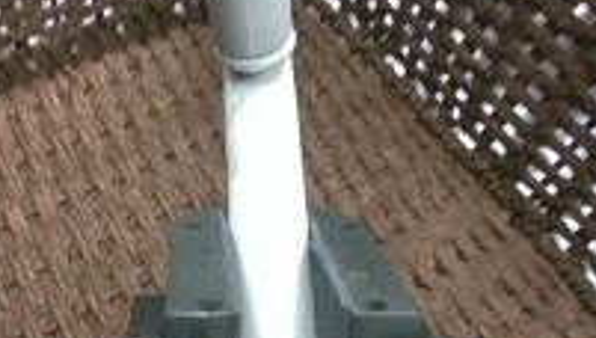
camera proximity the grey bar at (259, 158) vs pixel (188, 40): the grey bar at (259, 158)
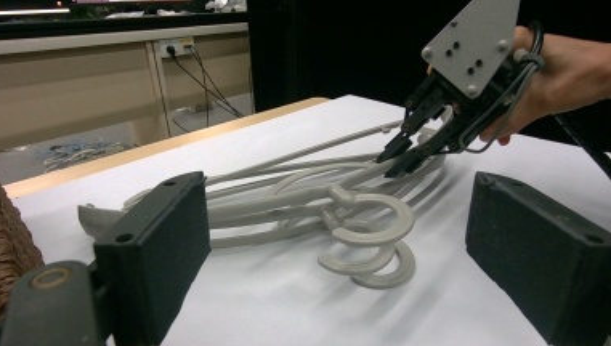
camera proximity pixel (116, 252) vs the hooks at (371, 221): pixel (116, 252)
